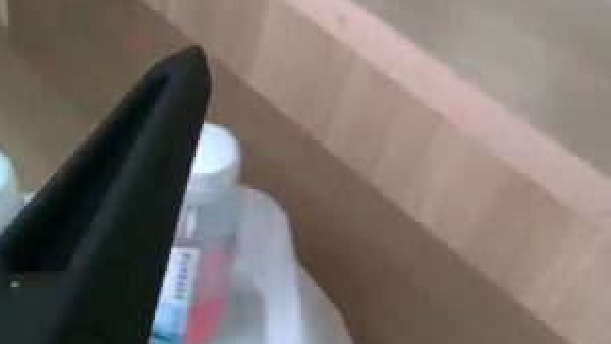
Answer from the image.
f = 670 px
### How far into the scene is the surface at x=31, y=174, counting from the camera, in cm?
53.0

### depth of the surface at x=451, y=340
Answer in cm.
48.5

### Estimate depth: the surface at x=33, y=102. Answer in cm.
58.3

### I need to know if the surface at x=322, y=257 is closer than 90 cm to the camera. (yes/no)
Yes

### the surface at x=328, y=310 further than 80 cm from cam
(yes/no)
No

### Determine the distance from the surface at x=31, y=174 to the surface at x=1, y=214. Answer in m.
0.241

